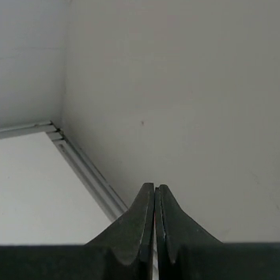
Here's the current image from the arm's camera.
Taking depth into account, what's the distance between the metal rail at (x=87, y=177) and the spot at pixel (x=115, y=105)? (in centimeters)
15.1 cm
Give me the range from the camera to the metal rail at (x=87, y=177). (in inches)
24.1 in
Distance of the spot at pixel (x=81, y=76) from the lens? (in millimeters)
653 mm
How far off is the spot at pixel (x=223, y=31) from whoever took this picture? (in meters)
0.372 m
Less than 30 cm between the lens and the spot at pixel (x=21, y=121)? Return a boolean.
False
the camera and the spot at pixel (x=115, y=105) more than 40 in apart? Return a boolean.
False
